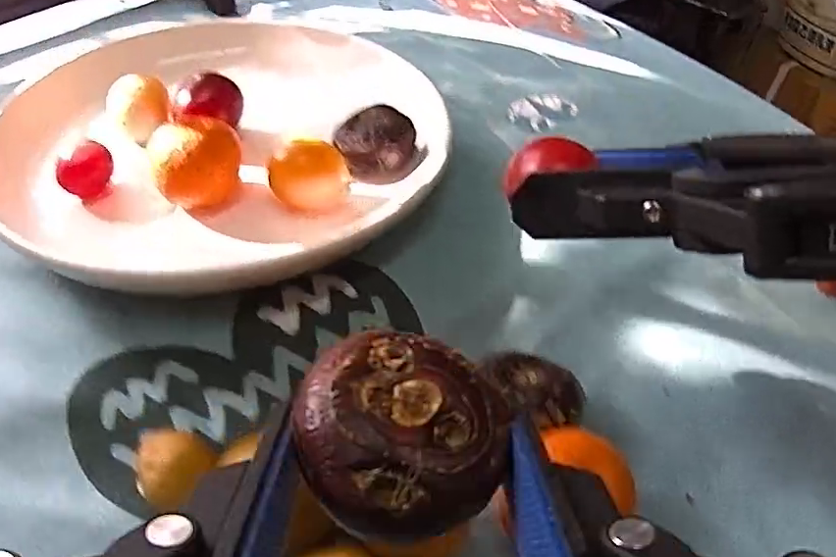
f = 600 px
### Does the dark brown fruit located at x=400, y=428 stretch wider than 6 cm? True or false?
False

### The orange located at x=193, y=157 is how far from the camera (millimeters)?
Approximately 249 mm

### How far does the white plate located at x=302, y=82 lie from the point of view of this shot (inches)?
Approximately 14.8 in

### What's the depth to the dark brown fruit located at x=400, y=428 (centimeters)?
Approximately 10.3 cm

